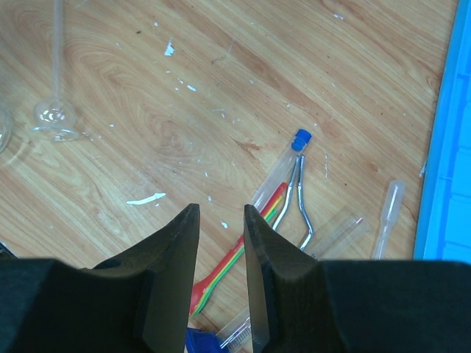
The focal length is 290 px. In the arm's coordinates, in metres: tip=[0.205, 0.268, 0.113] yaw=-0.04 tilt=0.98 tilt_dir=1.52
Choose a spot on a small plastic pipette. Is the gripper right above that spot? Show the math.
Small plastic pipette: at (391, 207)
Where the gripper would land: (224, 210)
Gap right in the picture ≈ 0.144 m
Gap up in the picture ≈ 0.002 m
Picture right, in the arm's axes = (cos(yaw), sin(yaw)) = (cos(-0.04), sin(-0.04)) = (0.999, -0.040)
Picture up, in the arm's axes = (-sin(yaw), cos(yaw)) = (0.040, 0.999)
Move = gap right × picture right + gap up × picture up = 0.144 × (0.999, -0.040) + 0.002 × (0.040, 0.999) = (0.144, -0.004) m
Target = tip + move = (0.205, 0.268) + (0.144, -0.004) = (0.349, 0.264) m
Length of the move = √(0.144² + (-0.004)²) = 0.144 m
Lined up (within 0.02 m)? 0.144 ≥ 0.02, so no
